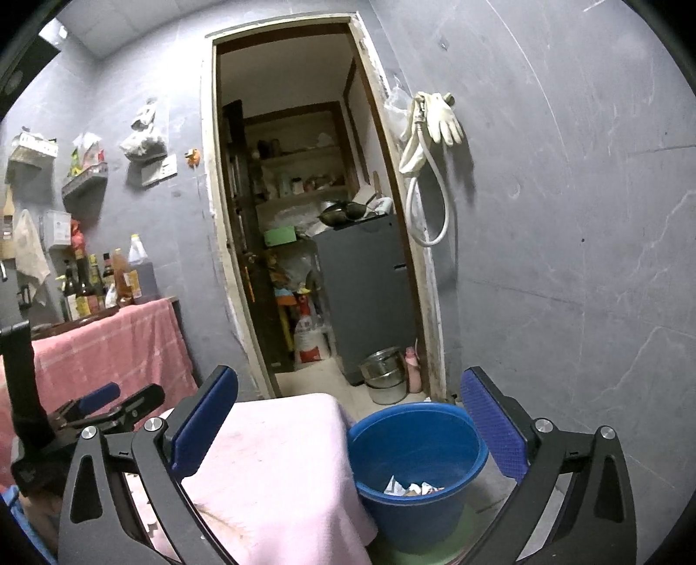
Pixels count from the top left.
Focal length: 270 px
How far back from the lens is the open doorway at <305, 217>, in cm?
211.4 cm.

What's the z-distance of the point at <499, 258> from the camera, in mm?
699 mm.

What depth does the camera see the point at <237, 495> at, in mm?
262 mm.

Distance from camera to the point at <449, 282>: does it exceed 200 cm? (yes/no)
No.

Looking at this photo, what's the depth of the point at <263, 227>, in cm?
205.4 cm.

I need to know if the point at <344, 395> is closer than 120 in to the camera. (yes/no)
Yes.

